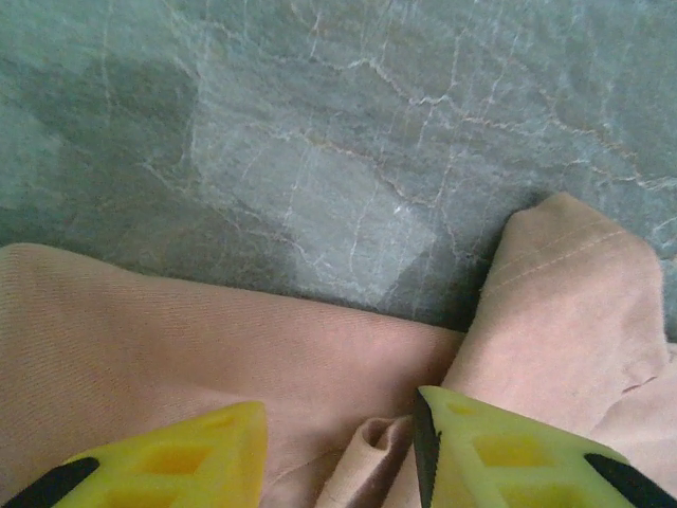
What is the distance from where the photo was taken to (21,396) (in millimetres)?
90

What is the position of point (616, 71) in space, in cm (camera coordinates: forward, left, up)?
(14.6, -10.0, 6.5)

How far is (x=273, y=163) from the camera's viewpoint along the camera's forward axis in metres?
0.105

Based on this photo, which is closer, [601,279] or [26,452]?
[26,452]

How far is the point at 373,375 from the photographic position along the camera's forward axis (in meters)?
0.129

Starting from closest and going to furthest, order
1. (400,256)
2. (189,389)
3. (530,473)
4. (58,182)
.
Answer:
(530,473) < (58,182) < (189,389) < (400,256)

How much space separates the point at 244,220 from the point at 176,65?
0.038 metres

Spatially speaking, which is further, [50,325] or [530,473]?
[50,325]

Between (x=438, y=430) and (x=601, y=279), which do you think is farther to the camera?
(x=601, y=279)

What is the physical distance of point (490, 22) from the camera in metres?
0.119

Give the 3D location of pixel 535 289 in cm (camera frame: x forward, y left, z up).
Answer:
(12.6, -6.2, -1.0)

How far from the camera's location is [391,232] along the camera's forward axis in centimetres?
12.5

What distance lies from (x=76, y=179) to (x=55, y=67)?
0.86 inches

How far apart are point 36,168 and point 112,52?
0.028 meters

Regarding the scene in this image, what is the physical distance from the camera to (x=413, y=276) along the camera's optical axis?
0.134m

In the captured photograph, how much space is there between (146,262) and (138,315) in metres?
0.013

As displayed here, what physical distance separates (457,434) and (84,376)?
8.4 centimetres

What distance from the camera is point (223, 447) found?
0.069 meters

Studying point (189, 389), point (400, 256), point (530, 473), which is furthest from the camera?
point (400, 256)

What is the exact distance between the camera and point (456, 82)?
0.120 meters

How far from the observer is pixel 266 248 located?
0.110 metres

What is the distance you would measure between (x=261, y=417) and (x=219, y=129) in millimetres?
65

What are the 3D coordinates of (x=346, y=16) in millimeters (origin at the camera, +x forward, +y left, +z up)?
(102, -3, 59)
